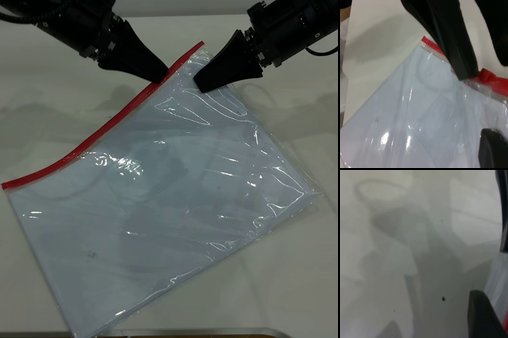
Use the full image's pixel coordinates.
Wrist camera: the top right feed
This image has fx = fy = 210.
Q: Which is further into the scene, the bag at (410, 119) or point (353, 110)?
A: It's point (353, 110).
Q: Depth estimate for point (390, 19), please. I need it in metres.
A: 0.46 m or so.
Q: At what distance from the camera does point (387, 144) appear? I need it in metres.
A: Roughly 0.32 m.
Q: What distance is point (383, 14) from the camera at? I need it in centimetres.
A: 49 cm or so.
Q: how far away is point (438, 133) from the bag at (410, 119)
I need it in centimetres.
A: Estimated: 6 cm.
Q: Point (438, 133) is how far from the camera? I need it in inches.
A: 11 in or so.
